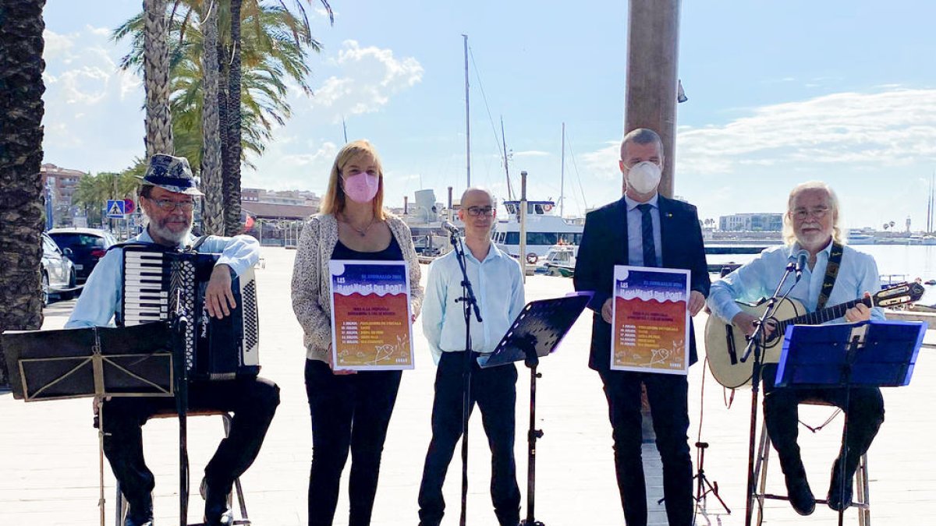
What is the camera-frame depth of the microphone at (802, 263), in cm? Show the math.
Opposite edges: (802, 249), (798, 280)
Actual span across the view ≈ 15.8 cm
Apparent span = sqrt((802 - 798)^2 + (280 - 249)^2) = 31 px
Focal length ≈ 770 px
Distance = focal length * actual span / apparent span = 770 * 15.8 / 31 = 392.5 cm
